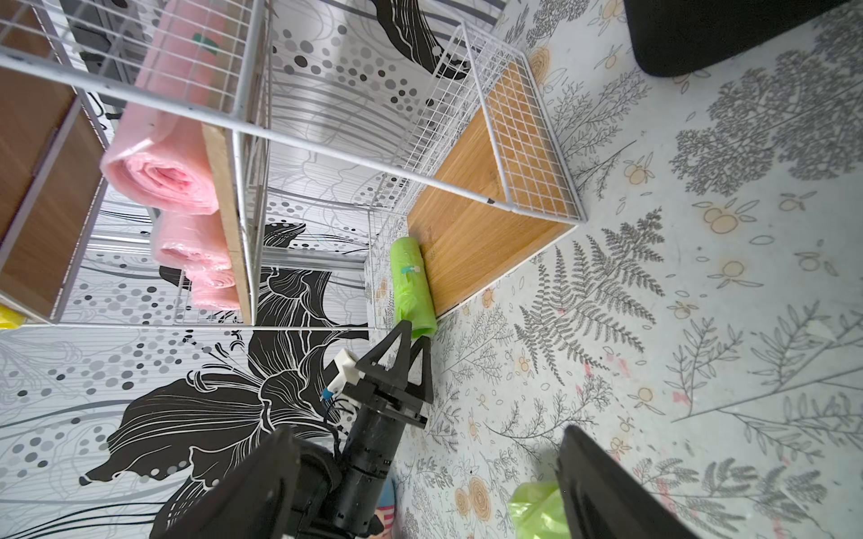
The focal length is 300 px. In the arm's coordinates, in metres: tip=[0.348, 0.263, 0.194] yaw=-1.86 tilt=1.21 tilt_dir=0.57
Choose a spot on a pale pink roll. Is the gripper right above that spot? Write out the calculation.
Pale pink roll: at (187, 238)
Going straight down, the gripper lands at: (711, 395)
Error right in the image ~ -0.163 m
Error up in the image ~ 0.090 m
Image right, in the arm's axes = (cos(yaw), sin(yaw)) = (cos(-1.86), sin(-1.86)) = (-0.285, -0.958)
Image up, in the arm's axes = (-sin(yaw), cos(yaw)) = (0.958, -0.285)
Move = error right * image right + error up * image up = -0.163 * (-0.285, -0.958) + 0.090 * (0.958, -0.285) = (0.133, 0.131) m
Goal = tip + move = (0.348, 0.263) + (0.133, 0.131) = (0.481, 0.394) m
Distance to move = sqrt(0.133**2 + 0.131**2) = 0.187 m
Lined up (within 0.02 m)? 0.187 >= 0.02, so no
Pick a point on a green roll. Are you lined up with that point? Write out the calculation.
Green roll: at (415, 307)
Going straight down, the gripper lands at: (711, 395)
Error right in the image ~ -0.285 m
Error up in the image ~ 0.063 m
Image right, in the arm's axes = (cos(yaw), sin(yaw)) = (cos(-1.86), sin(-1.86)) = (-0.285, -0.958)
Image up, in the arm's axes = (-sin(yaw), cos(yaw)) = (0.958, -0.285)
Move = error right * image right + error up * image up = -0.285 * (-0.285, -0.958) + 0.063 * (0.958, -0.285) = (0.142, 0.255) m
Goal = tip + move = (0.348, 0.263) + (0.142, 0.255) = (0.490, 0.518) m
Distance to move = sqrt(0.142**2 + 0.255**2) = 0.292 m
Lined up (within 0.02 m)? 0.292 >= 0.02, so no
